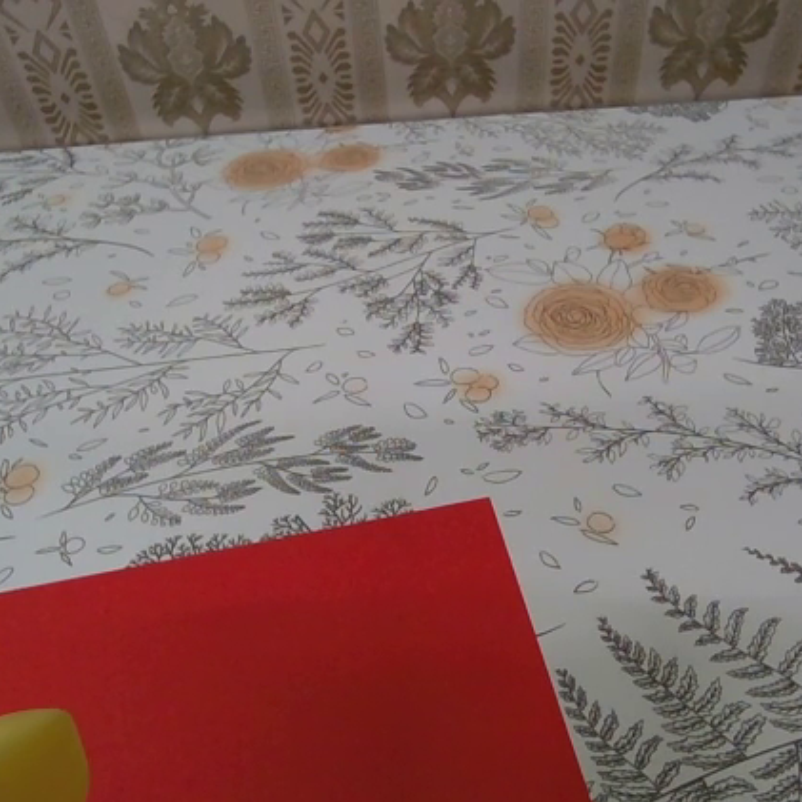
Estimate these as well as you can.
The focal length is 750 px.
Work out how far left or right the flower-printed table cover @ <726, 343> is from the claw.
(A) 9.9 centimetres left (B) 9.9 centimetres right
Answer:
B
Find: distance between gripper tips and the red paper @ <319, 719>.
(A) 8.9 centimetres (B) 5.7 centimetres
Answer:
A
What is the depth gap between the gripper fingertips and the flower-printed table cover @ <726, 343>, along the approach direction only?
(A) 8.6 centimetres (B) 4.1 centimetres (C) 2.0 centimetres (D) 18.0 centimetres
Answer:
D
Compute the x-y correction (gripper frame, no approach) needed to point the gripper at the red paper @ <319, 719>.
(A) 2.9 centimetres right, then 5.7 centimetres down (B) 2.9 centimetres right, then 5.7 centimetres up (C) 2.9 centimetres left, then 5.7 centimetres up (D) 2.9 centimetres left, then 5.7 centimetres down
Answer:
D
